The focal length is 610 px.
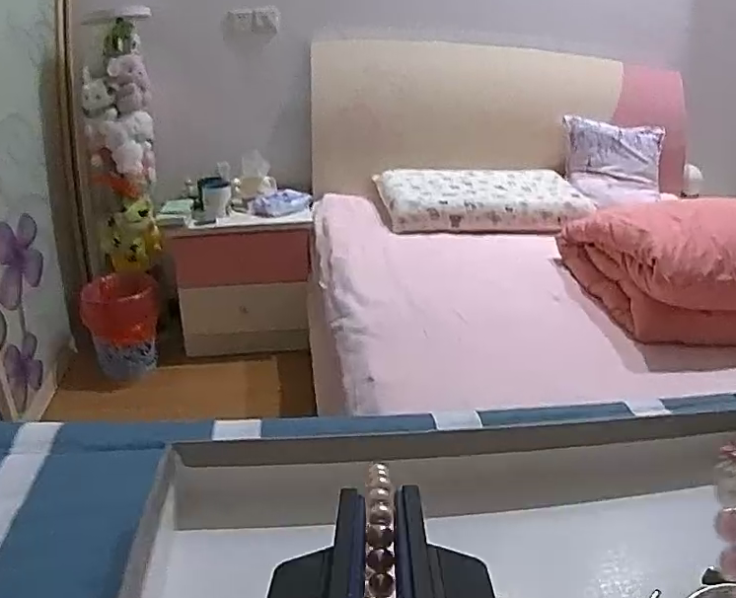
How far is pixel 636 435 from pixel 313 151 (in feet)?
6.186

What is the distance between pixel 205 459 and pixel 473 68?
201.5 centimetres

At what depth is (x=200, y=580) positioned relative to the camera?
0.760 ft

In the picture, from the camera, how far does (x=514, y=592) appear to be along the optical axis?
0.227 meters

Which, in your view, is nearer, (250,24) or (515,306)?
(515,306)

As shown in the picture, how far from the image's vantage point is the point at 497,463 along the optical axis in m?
0.288

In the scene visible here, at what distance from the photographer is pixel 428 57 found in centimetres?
200.4

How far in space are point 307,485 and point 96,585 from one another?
11.0 cm

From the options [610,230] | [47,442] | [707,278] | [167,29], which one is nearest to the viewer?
[47,442]

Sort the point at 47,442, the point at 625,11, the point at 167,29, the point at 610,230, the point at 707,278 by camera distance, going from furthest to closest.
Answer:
1. the point at 625,11
2. the point at 167,29
3. the point at 610,230
4. the point at 707,278
5. the point at 47,442

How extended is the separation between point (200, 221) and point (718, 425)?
68.83 inches

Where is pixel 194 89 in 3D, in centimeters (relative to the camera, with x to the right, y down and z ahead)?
(-60.3, -74.1, 199.1)

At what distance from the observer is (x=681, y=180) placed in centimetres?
219.2

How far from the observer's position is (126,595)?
0.611 ft

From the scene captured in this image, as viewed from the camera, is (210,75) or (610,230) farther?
(210,75)

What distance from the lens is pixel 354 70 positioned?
1.988 metres

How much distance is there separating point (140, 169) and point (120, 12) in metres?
0.546

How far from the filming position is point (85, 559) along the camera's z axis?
9.44 inches

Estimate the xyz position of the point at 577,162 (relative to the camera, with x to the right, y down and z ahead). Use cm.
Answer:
(75.2, -50.4, 208.0)

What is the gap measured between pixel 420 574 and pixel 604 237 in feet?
4.412

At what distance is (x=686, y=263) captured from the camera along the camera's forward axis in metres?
1.068

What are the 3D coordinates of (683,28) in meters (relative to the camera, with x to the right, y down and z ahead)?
(1.285, -1.151, 2.104)
